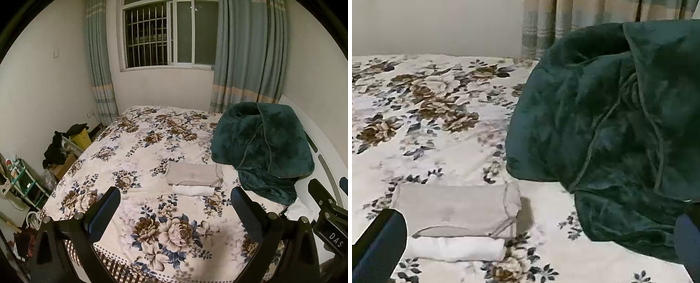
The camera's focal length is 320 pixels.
The white garment at (459, 248) is how far from the camera? Use a full sentence. The white garment at (459, 248) lies at roughly 737 millimeters from the camera.
Determine whether the spot at (584, 128) or the beige garment at (459, 208) is closer to the camera. Use a full sentence. Out of the spot at (584, 128) and the beige garment at (459, 208), closest to the camera is the beige garment at (459, 208).
Would you say the spot at (572, 65) or the spot at (686, 191) is farther from the camera? Use a full sentence. Of the spot at (572, 65) and the spot at (686, 191), the camera is farther from the spot at (572, 65).
So how far is the spot at (450, 132) from the white garment at (459, 248)? Use a full sentence. The segment joining the spot at (450, 132) and the white garment at (459, 248) has a length of 494 millimeters.
Give an estimate of the distance between the spot at (672, 77) and the beige garment at (459, 208). Use a full sentence. The vector from the spot at (672, 77) to the beige garment at (459, 208) has a length of 723 millimeters.
Let me know the depth of the spot at (450, 132). Use a full sentence. The spot at (450, 132) lies at roughly 1123 millimeters from the camera.
Tell me by how much the spot at (572, 78) is farther from the camera than the spot at (672, 77). Use a full sentence. The depth offset of the spot at (572, 78) relative to the spot at (672, 77) is 170 millimeters.
